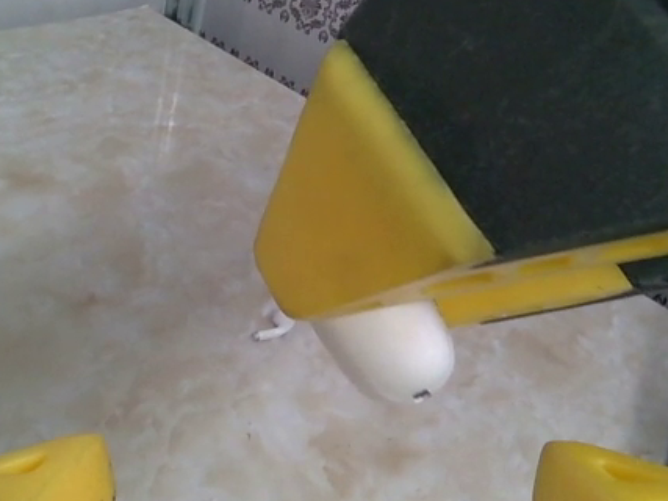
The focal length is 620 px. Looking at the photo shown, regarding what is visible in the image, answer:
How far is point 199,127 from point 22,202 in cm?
19.6

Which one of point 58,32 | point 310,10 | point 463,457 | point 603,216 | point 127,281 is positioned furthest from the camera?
point 310,10

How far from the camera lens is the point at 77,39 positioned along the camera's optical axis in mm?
645

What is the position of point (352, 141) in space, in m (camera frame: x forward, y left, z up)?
(0.080, -0.002, 0.014)

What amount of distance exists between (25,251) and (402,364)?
1.202 ft

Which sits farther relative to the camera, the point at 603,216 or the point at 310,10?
the point at 310,10

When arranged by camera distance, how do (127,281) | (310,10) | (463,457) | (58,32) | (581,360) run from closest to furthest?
(463,457)
(127,281)
(581,360)
(58,32)
(310,10)

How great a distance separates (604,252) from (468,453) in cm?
33.7

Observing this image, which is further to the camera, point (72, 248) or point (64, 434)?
point (72, 248)

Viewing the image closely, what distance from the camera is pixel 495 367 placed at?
0.453 m

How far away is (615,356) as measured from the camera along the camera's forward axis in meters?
0.506

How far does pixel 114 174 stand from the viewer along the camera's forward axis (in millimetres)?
492

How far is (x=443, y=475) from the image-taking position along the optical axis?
0.367m

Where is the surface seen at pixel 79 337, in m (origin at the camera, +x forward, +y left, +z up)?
(0.363, 0.152, -0.052)

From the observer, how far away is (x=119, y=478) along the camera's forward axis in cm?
30.7

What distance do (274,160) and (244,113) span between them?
0.084 meters

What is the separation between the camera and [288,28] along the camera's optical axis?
2.503ft

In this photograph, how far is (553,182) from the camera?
69mm

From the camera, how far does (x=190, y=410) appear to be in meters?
0.348

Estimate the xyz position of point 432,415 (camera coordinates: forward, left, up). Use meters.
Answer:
(0.400, -0.064, -0.107)

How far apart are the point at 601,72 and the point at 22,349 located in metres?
0.354

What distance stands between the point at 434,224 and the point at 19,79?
0.589 meters

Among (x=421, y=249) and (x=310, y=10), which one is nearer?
(x=421, y=249)
